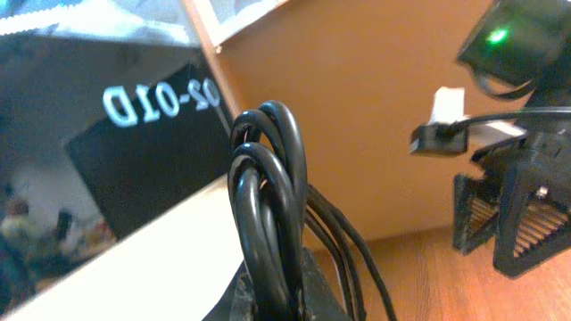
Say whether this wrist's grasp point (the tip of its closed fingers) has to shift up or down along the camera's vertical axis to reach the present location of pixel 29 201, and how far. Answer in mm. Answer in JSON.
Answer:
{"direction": "down", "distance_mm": 32}

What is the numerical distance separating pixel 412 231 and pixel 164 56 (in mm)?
927

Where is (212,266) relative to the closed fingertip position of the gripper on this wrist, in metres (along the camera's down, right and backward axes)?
(0.216, -0.173, -0.590)

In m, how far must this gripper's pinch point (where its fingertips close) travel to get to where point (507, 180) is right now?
0.196

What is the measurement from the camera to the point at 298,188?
0.271ft

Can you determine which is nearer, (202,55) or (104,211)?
(104,211)

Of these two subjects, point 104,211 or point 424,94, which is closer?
point 104,211

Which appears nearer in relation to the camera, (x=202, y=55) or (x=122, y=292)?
(x=122, y=292)

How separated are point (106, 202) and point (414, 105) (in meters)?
0.789

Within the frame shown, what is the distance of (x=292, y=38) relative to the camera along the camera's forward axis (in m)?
0.862

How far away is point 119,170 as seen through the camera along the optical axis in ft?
2.014

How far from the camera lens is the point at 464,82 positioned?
73.8 cm

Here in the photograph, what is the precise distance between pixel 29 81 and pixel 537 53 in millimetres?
730

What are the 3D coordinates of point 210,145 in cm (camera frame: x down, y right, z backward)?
(-4.7, -23.3, -88.9)

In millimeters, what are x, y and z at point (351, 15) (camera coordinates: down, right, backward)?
(-394, 176, -780)

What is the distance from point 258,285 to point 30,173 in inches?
23.28

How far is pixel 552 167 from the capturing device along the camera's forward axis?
0.193 metres

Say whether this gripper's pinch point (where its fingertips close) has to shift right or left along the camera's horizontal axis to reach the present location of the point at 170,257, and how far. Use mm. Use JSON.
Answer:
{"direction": "left", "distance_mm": 238}

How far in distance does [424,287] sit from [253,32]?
0.851 metres

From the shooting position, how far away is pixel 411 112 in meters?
0.816

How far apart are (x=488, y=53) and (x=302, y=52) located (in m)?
0.666

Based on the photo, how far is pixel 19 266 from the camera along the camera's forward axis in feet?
1.422

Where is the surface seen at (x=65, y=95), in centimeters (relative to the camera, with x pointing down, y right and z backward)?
(-12.9, -43.4, -56.4)

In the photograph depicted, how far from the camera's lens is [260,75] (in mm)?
946

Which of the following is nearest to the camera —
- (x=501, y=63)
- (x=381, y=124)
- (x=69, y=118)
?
(x=501, y=63)

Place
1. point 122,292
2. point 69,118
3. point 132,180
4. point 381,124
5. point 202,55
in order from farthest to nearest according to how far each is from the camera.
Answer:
point 202,55, point 381,124, point 132,180, point 69,118, point 122,292

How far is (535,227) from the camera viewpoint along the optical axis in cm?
20.1
